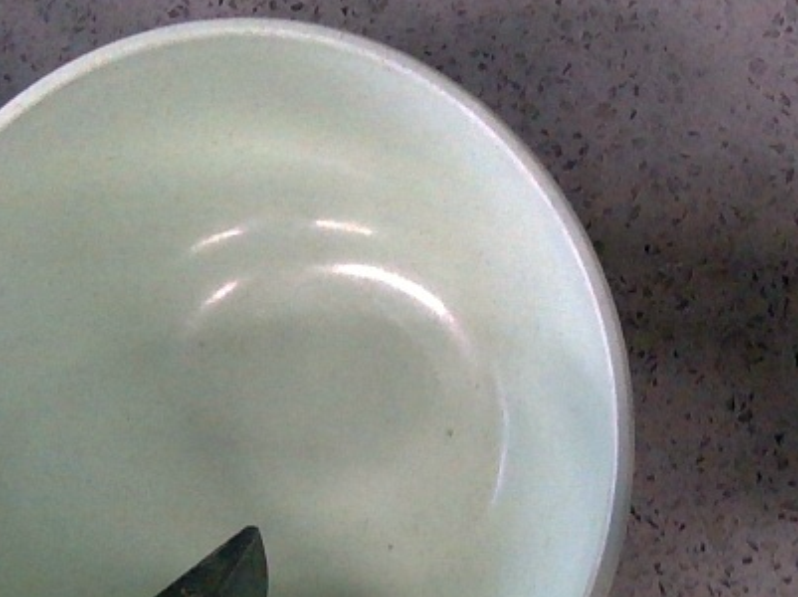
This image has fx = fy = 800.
* **the green bowl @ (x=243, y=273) offset from gripper (L/R):** Left 67 mm.
* **the green bowl camera range:** 177 mm.
